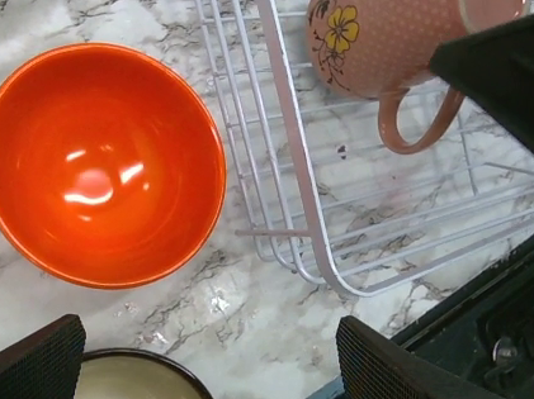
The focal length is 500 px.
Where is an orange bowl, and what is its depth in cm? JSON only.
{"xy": [102, 151], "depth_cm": 25.2}
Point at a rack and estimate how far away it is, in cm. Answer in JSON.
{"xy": [363, 219], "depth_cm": 35.9}
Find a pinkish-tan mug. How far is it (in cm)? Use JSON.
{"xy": [381, 14], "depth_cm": 26.3}
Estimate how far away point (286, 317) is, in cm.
33.0
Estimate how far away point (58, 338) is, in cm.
12.9
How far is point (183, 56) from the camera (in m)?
0.301
